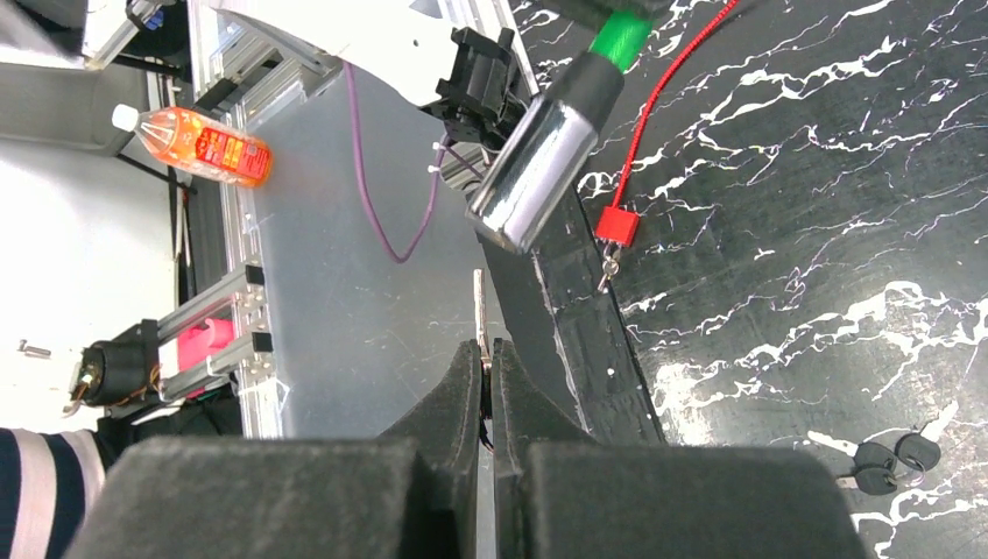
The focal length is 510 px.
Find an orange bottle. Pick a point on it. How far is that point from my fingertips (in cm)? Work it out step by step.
Where the fingertips would meet: pixel (488, 349), depth ≈ 14.9 cm
Orange bottle: pixel (193, 144), depth ≈ 69.4 cm
Forward = object depth - fingertip depth = 69.4 - 14.9 = 54.5 cm
Right of the fingertips ≈ -41.5 cm
Down from the fingertips ≈ -21.3 cm
Distance = sqrt(forward^2 + right^2 + down^2) = sqrt(54.5^2 + (-41.5)^2 + (-21.3)^2) = 71.7 cm
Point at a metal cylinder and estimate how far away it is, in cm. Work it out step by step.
Position in the image: (550, 144)
Edge pixels: (490, 238), (573, 110)
Size in pixels = sqrt((573 - 490)^2 + (238 - 110)^2) = 153 px
Physical size ≈ 4.1 cm
Distance = focal length * physical size / size in pixels = 510 * 4.1 / 153 = 13.7 cm
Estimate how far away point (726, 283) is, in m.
0.434
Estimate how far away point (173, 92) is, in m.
1.988
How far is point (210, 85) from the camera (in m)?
0.887
